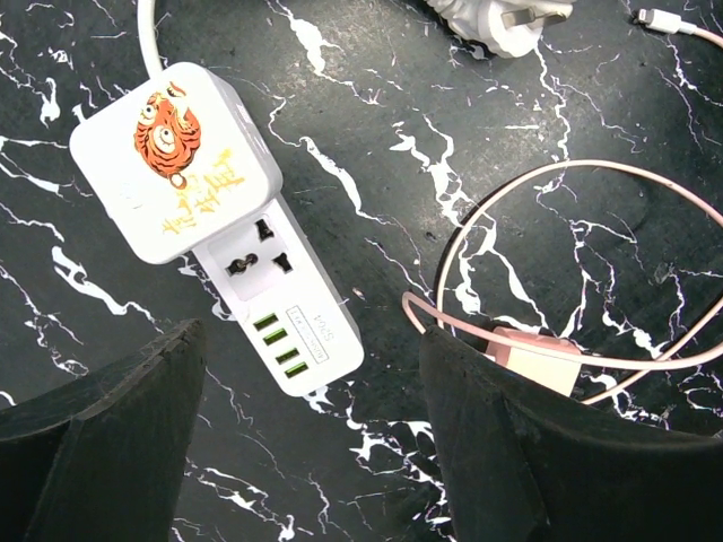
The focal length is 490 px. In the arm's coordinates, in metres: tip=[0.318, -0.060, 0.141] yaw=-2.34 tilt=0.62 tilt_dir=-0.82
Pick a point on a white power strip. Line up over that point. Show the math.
White power strip: at (173, 157)
Going straight down, the gripper lands at: (306, 262)
Offset right in the picture ~ -0.047 m
Offset up in the picture ~ 0.052 m
Picture right, in the arm's axes = (cos(yaw), sin(yaw)) = (cos(-2.34), sin(-2.34)) = (-0.696, -0.718)
Picture up, in the arm's axes = (-sin(yaw), cos(yaw)) = (0.718, -0.696)
Move = offset right * picture right + offset up * picture up = -0.047 * (-0.696, -0.718) + 0.052 * (0.718, -0.696) = (0.070, -0.002) m
New position = tip + move = (0.318, -0.060) + (0.070, -0.002) = (0.388, -0.062) m
Length of the move = sqrt(0.070**2 + (-0.002)**2) = 0.070 m
Lined up to begin with (within 0.02 m)? 0.070 >= 0.02, so no
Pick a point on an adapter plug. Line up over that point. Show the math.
Adapter plug: at (555, 373)
Going straight down, the gripper lands at: (306, 262)
Offset right in the picture ~ 0.135 m
Offset up in the picture ~ -0.062 m
Picture right, in the arm's axes = (cos(yaw), sin(yaw)) = (cos(-2.34), sin(-2.34)) = (-0.696, -0.718)
Picture up, in the arm's axes = (-sin(yaw), cos(yaw)) = (0.718, -0.696)
Move = offset right * picture right + offset up * picture up = 0.135 * (-0.696, -0.718) + (-0.062) * (0.718, -0.696) = (-0.138, -0.054) m
New position = tip + move = (0.318, -0.060) + (-0.138, -0.054) = (0.180, -0.114) m
Length of the move = sqrt((-0.138)**2 + (-0.054)**2) = 0.148 m
Lined up to begin with (within 0.02 m)? 0.148 >= 0.02, so no
